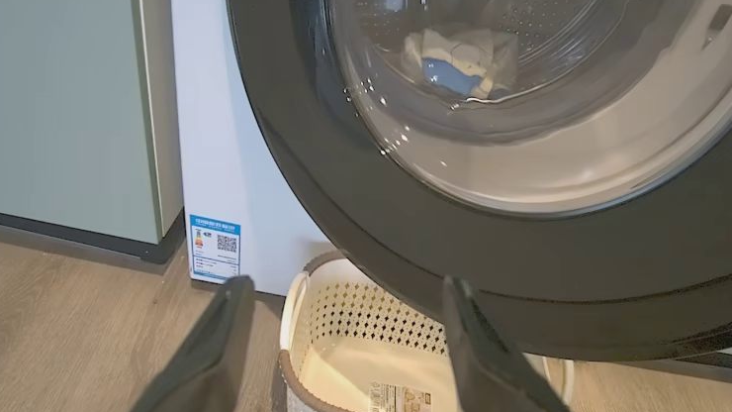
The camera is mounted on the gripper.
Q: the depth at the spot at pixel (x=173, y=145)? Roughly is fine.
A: 56 cm
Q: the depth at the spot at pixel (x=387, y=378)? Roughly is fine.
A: 61 cm
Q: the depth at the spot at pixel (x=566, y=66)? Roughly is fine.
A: 45 cm
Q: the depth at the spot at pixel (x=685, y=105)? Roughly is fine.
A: 43 cm
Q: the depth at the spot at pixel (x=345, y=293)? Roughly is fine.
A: 61 cm
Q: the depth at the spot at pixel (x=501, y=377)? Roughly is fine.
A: 7 cm
